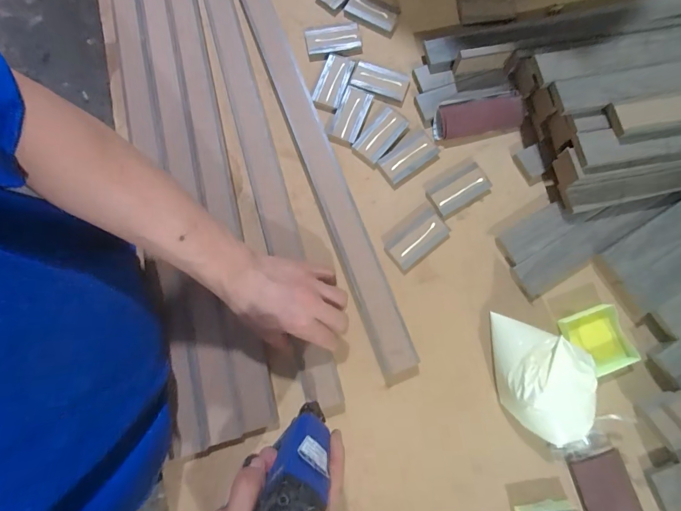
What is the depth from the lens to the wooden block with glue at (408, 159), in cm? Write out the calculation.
Edge pixels: (382, 175), (432, 139)
Real span across the view: about 8.3 cm
Span in the image = sqrt((432 - 382)^2 + (175 - 139)^2) = 62 px
Focal length: about 340 px
Depth = focal length * real span / span in the image = 340 * 8.3 / 62 = 45.5 cm
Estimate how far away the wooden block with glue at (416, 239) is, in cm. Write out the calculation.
Edge pixels: (390, 258), (440, 216)
Real span across the view: about 8.4 cm
Span in the image = sqrt((440 - 390)^2 + (258 - 216)^2) = 65 px
Depth = focal length * real span / span in the image = 340 * 8.4 / 65 = 43.9 cm
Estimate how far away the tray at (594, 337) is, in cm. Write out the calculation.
Edge pixels: (580, 311), (613, 374)
Real span across the view: about 8.4 cm
Span in the image = sqrt((613 - 580)^2 + (374 - 311)^2) = 71 px
Depth = focal length * real span / span in the image = 340 * 8.4 / 71 = 40.2 cm
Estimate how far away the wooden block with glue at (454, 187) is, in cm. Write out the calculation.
Edge pixels: (432, 205), (484, 172)
Real span across the view: about 8.3 cm
Span in the image = sqrt((484 - 432)^2 + (205 - 172)^2) = 62 px
Depth = focal length * real span / span in the image = 340 * 8.3 / 62 = 45.5 cm
